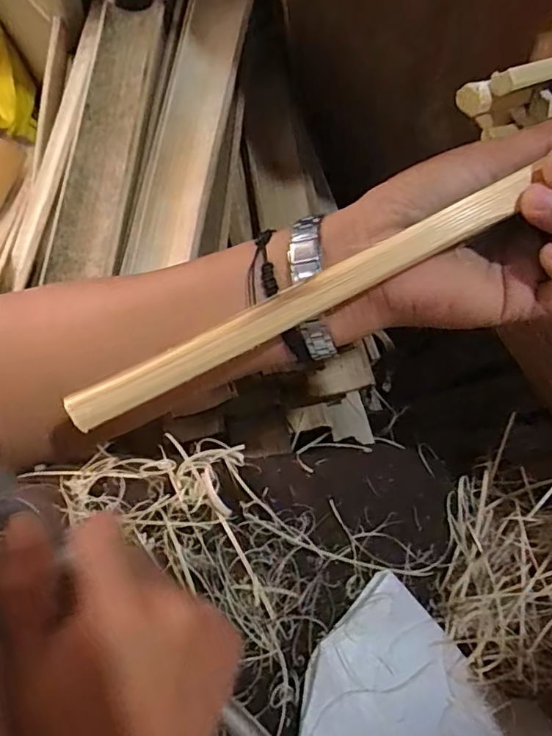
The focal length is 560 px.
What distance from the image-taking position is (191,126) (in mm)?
546

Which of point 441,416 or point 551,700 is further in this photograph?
point 441,416

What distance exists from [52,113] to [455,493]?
586 millimetres

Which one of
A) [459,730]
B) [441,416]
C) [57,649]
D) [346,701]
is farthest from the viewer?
[441,416]

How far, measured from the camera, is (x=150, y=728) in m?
0.20

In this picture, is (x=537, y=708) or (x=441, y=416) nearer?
(x=537, y=708)

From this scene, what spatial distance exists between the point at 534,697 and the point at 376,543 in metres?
0.29

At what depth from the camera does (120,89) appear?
1.853 feet

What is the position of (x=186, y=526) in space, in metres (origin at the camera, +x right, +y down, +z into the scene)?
(-0.062, 0.110, 0.388)

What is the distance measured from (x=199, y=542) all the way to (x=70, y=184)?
36.8 centimetres

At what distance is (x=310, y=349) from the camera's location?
0.26m

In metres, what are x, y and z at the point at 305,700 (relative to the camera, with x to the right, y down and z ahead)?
(0.022, 0.242, 0.407)

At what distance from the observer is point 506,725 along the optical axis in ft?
1.71

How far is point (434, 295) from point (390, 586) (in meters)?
0.30

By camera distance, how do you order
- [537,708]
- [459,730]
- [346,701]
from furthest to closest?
[537,708]
[459,730]
[346,701]

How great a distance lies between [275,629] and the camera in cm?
38.9

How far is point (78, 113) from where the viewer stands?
570 mm

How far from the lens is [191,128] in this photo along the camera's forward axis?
0.55 meters

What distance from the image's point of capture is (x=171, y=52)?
0.59 meters

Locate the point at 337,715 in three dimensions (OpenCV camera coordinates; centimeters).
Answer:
(4.5, 25.8, 41.5)

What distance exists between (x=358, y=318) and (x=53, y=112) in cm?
53.8

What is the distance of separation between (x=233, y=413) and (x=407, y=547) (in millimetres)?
223
